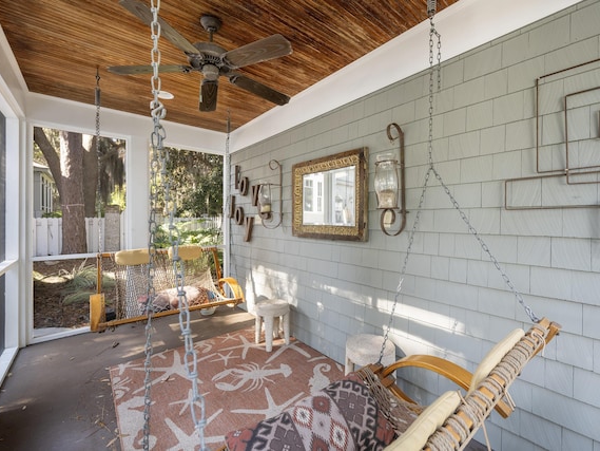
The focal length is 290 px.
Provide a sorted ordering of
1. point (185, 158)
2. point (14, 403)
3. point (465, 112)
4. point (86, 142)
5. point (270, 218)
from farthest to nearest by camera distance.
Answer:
point (185, 158) → point (86, 142) → point (270, 218) → point (14, 403) → point (465, 112)

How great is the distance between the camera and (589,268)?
145cm

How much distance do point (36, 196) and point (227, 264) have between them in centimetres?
286

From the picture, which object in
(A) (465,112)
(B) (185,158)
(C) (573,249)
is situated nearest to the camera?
(C) (573,249)

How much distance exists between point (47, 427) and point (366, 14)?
12.3 feet

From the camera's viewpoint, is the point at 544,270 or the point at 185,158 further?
the point at 185,158

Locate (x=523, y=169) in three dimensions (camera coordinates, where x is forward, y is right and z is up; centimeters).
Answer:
(167, 133, 33)

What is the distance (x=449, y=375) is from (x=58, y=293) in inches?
205

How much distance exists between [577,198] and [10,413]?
4.07 metres

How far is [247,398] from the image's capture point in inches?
95.0

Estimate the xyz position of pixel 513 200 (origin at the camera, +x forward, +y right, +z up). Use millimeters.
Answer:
(1714, 1298, 154)

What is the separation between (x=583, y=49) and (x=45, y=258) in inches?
207

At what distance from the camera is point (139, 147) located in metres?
4.27

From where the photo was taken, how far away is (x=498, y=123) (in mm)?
1778

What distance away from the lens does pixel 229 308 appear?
185 inches

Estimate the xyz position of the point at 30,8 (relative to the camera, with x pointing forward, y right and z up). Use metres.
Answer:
(2.18, -1.92, 1.54)

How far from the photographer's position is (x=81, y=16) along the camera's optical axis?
2227 mm

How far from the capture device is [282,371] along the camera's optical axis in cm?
282

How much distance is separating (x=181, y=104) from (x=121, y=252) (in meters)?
1.98

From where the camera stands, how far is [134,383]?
267 centimetres

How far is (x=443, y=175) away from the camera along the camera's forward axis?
2.07 m

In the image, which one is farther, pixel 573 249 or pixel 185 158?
pixel 185 158

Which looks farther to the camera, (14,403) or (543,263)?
(14,403)
